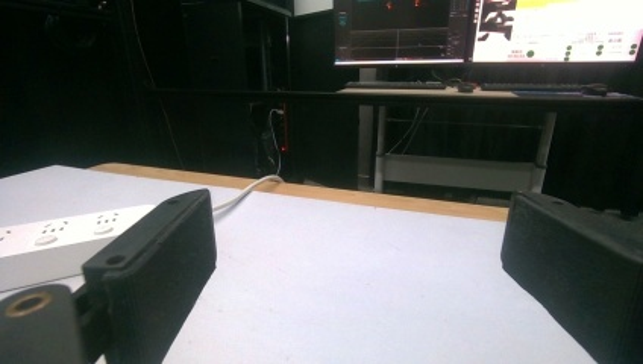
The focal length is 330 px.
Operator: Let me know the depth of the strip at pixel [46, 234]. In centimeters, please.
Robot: About 29.7 cm
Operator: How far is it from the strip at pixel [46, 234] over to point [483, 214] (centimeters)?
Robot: About 47.9 cm
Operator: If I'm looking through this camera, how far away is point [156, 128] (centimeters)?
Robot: About 157.6 cm
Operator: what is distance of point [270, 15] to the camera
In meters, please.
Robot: About 1.941 m
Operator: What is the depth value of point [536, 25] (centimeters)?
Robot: About 142.2 cm
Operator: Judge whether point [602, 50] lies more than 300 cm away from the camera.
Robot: No
